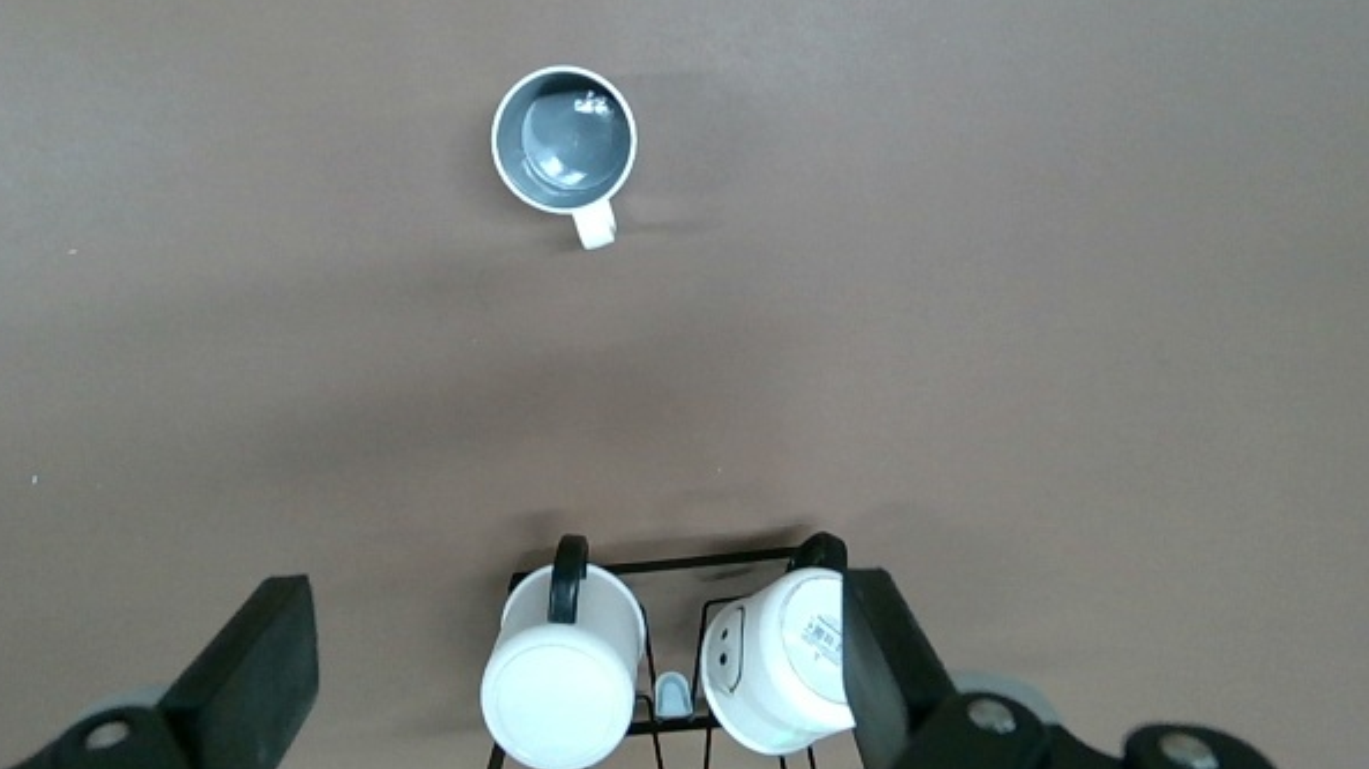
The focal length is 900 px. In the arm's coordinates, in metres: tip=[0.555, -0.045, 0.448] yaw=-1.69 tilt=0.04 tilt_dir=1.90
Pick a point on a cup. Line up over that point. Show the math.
Cup: at (557, 687)
Where the gripper would land: (641, 261)
Offset right in the image ≈ -0.046 m
Offset up in the image ≈ -0.222 m
Image right, in the arm's axes = (cos(yaw), sin(yaw)) = (cos(-1.69), sin(-1.69)) = (-0.119, -0.993)
Image up, in the arm's axes = (-sin(yaw), cos(yaw)) = (0.993, -0.119)
Move = offset right × image right + offset up × image up = -0.046 × (-0.119, -0.993) + (-0.222) × (0.993, -0.119) = (-0.215, 0.072) m
New position = tip + move = (0.555, -0.045) + (-0.215, 0.072) = (0.340, 0.027) m
Length of the move = √((-0.215)² + 0.072²) = 0.227 m
Lined up before the move (within 0.02 m)? 0.227 ≥ 0.02, so no
